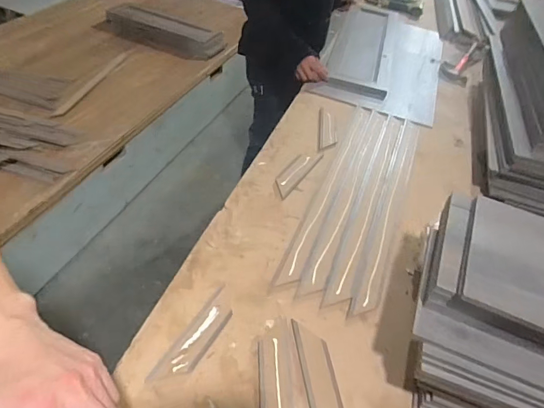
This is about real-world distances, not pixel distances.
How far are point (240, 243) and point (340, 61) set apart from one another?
30.74 inches

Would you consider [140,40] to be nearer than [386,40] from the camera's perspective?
No

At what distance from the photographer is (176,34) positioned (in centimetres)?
218.8

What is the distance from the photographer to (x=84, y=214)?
1.653 m

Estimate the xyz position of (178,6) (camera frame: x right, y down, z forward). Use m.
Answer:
(-0.547, -1.156, 2.385)

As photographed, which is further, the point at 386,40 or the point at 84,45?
the point at 84,45

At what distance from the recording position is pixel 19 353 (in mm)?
325

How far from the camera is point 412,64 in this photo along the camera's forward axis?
4.330 ft

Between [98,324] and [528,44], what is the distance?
171.6cm

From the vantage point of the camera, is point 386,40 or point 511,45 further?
point 386,40

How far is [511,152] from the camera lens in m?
0.836

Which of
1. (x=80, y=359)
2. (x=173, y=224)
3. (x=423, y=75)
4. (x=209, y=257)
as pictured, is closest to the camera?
(x=80, y=359)

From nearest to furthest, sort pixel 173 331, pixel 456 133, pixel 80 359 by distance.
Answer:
pixel 80 359
pixel 173 331
pixel 456 133

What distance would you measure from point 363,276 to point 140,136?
138.4cm

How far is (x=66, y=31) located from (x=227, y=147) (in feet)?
3.695

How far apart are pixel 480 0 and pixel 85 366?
76.42 inches

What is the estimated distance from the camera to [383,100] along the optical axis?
115.8 centimetres

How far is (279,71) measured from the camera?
4.661 ft

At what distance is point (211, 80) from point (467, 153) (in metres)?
1.462

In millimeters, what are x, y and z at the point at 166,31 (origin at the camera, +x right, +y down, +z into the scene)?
(-571, -933, 2207)

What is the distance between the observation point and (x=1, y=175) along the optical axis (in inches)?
58.85

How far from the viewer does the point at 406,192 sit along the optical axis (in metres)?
0.894

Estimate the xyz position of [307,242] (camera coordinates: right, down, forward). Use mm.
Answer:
(67, 73, 767)
